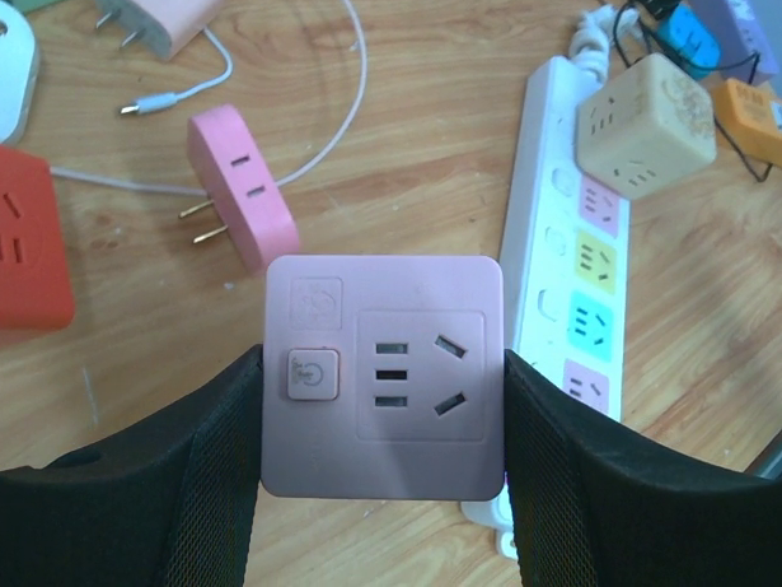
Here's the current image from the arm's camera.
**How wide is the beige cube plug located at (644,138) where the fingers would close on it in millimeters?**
84 mm

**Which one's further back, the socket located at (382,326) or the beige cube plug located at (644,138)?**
the beige cube plug

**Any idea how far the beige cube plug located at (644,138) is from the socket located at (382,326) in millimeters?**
244 mm

